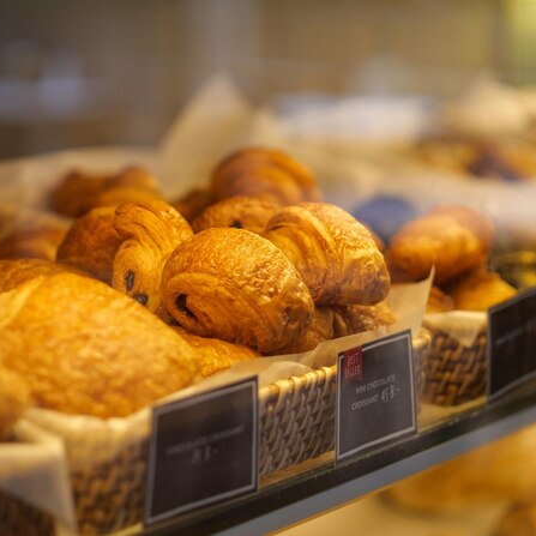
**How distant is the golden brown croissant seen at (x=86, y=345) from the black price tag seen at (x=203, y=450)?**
Around 8.3 centimeters

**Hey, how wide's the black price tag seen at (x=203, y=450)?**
Around 6.8 centimeters

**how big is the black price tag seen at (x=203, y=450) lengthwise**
Around 9.6 centimeters

